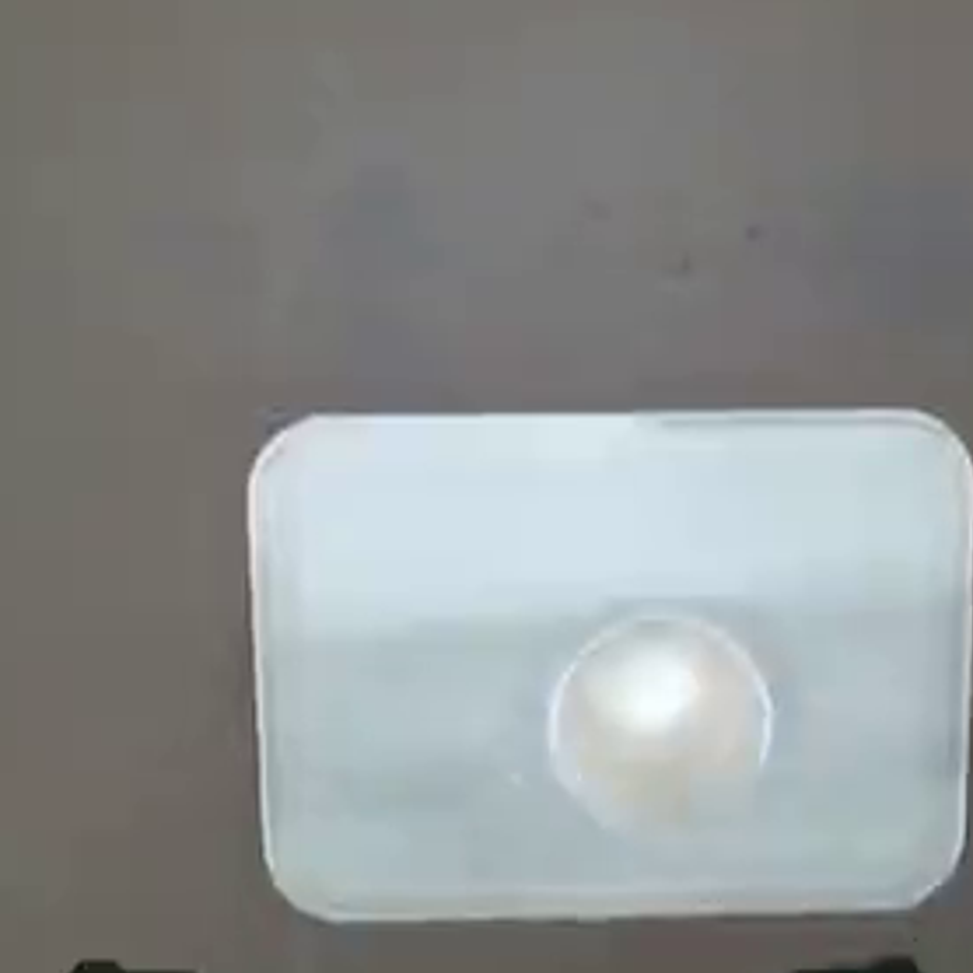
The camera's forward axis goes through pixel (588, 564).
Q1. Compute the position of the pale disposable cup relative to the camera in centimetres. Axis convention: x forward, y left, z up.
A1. (58.6, -3.1, -6.1)

